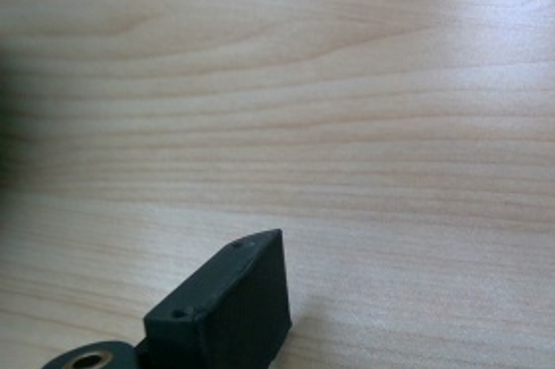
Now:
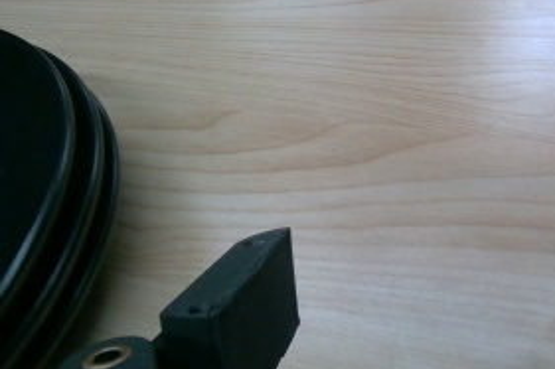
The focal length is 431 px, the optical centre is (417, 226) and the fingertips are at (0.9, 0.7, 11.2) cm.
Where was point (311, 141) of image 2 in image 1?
[246, 40]
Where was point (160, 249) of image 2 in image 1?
[58, 161]
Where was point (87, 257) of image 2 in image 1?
out of view
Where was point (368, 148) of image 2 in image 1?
[314, 45]
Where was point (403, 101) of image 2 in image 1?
out of view
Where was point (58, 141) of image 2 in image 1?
out of view
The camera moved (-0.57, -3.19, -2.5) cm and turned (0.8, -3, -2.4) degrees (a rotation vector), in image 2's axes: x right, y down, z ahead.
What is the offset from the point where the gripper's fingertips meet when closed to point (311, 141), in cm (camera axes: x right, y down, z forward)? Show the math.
Match in image 1: (246, 40)
Lens distortion: small
With the camera's turn undone = (246, 40) rotated by (-0.8, 3, 2.4) degrees = (280, 44)
Disparity in y = 44 - 141 = -97 px
Pixels from centre = 44 - 226 = -182 px
Depth = (focal length * move down - pixels from centre * move ahead) / disparity = (431 * (-3.19) - (-182) * (-2.5)) / (-97) = (-1374.89 - 455) / (-97) = -1829.89 / (-97) = 18.9 cm
Right of the camera = (x - centre x) * depth / focal length = (311 - 417) * 18.9 / 431 = -4.6 cm
Down from the camera = (y - centre y) * depth / focal length = (141 - 226) * 18.9 / 431 = -3.7 cm
Offset = (right, down, depth) - fingertips = (-4.6, -3.7, 18.9) - (0.9, 0.7, 11.2) = (-5.5, -4.4, 7.7) cm
Between the fingers? no
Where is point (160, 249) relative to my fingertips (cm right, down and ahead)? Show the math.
Match in image 1: (58, 161)
Lens distortion: small
With the camera's turn undone = (58, 161) rotated by (-0.8, 3, 2.4) degrees = (98, 156)
Disparity in y = 156 - 249 = -93 px
Pixels from centre = 156 - 226 = -70 px
Depth = (focal length * move down - pixels from centre * move ahead) / disparity = (431 * (-3.19) - (-70) * (-2.5)) / (-93) = (-1374.89 - 175) / (-93) = -1549.89 / (-93) = 16.7 cm
Right of the camera = (x - centre x) * depth / focal length = (160 - 417) * 16.7 / 431 = -10.0 cm
Down from the camera = (y - centre y) * depth / focal length = (249 - 226) * 16.7 / 431 = 0.9 cm
Offset = (right, down, depth) - fingertips = (-10.0, 0.9, 16.7) - (0.9, 0.7, 11.2) = (-10.9, 0.2, 5.5) cm
Between the fingers? no
